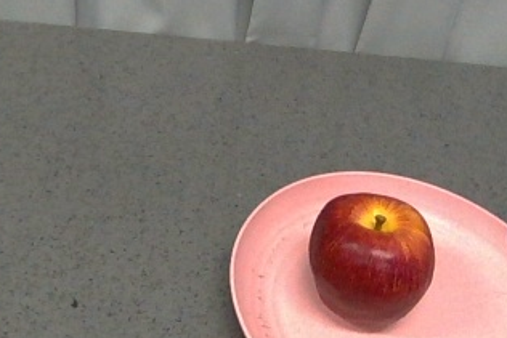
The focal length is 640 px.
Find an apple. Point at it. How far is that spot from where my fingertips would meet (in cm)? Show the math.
Where the fingertips would meet: pixel (244, 212), depth ≈ 10.2 cm
Apple: pixel (371, 245), depth ≈ 38.3 cm
Ahead = object depth - fingertip depth = 38.3 - 10.2 = 28.1 cm
Right of the fingertips ≈ 10.4 cm
Down from the fingertips ≈ 7.1 cm
Straight-line distance = sqrt(ahead^2 + right^2 + down^2) = sqrt(28.1^2 + 10.4^2 + 7.1^2) = 30.8 cm
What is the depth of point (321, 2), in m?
0.723
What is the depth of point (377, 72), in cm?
70.9
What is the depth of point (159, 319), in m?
0.419
